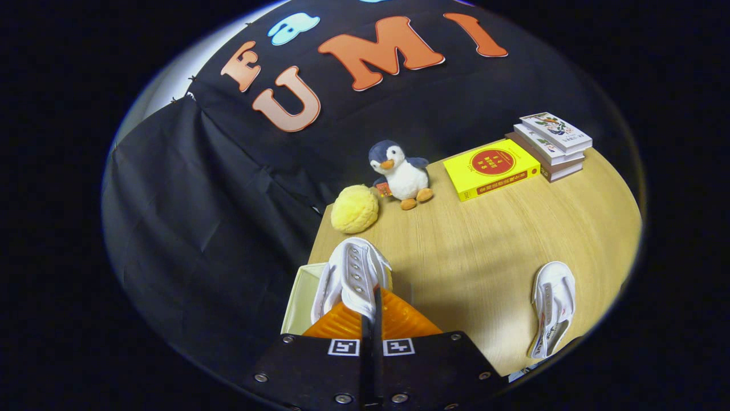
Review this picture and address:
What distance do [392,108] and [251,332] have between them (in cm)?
128.0

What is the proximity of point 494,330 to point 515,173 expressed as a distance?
431 mm

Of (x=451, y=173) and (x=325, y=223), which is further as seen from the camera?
(x=325, y=223)

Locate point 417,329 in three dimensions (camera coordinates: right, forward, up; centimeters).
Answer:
(2.5, 8.0, -7.2)

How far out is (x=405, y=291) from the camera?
38.1 cm

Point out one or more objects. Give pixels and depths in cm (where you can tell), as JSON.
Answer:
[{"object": "cream storage box", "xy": [299, 302], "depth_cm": 31.7}, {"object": "penguin plush", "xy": [399, 174], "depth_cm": 51.6}, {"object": "yellow book", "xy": [490, 168], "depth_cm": 43.8}, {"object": "wooden table", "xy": [485, 245], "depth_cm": 35.2}, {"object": "white lace-up shoe", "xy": [351, 277]}, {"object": "yellow fluffy ball", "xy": [355, 209], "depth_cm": 54.2}]

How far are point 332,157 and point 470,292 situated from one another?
814 millimetres

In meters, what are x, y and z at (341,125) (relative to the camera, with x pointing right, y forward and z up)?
(-0.119, 0.690, 0.413)

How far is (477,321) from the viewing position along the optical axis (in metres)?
0.249

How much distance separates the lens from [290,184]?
0.970m

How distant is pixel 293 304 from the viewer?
11.92 inches

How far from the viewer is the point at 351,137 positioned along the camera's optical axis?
73.4cm

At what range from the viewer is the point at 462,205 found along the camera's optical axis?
1.512ft

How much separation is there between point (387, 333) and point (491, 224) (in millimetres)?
406

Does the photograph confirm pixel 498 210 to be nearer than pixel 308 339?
No

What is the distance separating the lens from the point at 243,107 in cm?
60.9

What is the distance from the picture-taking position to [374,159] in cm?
49.5
